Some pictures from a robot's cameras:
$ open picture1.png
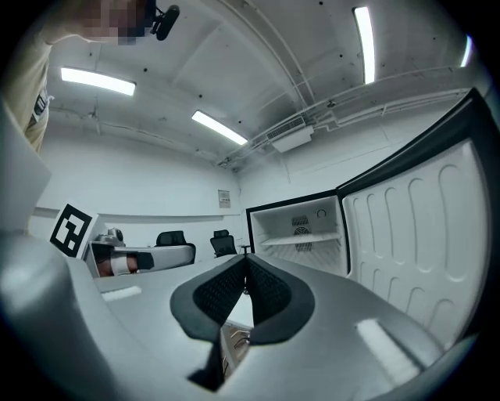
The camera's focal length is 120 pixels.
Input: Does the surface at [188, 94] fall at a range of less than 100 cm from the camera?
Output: no
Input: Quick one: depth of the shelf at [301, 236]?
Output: 60 cm
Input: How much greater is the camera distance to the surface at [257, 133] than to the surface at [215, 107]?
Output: 101 cm
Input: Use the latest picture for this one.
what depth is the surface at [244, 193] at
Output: 406 cm
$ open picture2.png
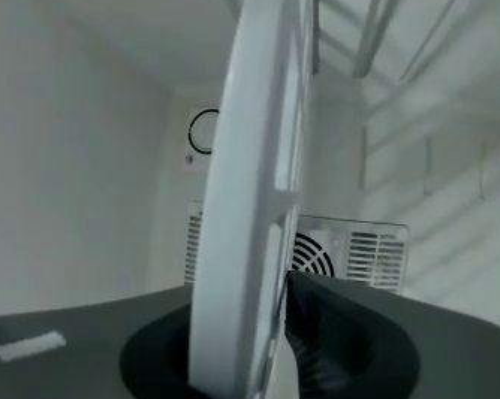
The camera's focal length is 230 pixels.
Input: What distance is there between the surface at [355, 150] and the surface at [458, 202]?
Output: 11 cm
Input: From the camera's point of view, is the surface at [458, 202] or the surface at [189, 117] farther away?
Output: the surface at [189, 117]
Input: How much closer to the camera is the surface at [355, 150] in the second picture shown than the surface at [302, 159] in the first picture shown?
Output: 267 cm
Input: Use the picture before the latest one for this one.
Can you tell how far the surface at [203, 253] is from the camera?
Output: 275 cm
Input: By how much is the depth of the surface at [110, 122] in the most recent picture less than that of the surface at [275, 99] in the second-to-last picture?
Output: 185 cm
